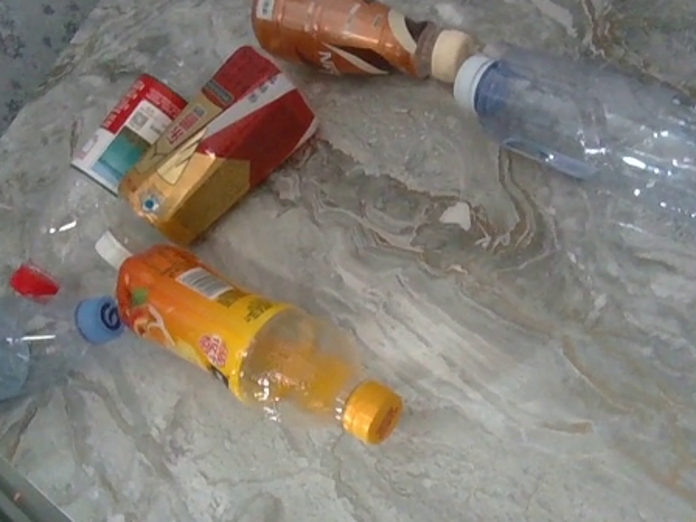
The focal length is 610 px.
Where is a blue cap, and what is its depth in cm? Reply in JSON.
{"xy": [97, 314], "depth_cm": 41.0}
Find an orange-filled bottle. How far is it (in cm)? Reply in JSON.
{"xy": [328, 30], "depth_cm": 42.0}
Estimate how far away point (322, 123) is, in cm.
45.8
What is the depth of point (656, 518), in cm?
27.8
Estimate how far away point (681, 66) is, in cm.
36.2
